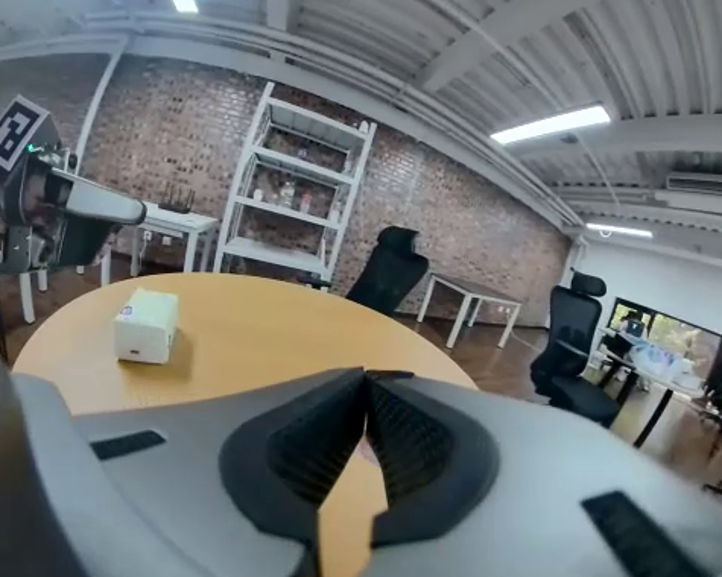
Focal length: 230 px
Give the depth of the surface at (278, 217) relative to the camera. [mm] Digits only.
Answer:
2235
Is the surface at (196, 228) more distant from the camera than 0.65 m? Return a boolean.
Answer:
true
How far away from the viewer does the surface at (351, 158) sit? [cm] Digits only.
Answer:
223.9
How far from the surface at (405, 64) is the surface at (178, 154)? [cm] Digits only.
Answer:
253.6
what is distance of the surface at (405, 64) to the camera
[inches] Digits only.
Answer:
67.8
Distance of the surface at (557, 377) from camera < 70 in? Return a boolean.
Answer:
true
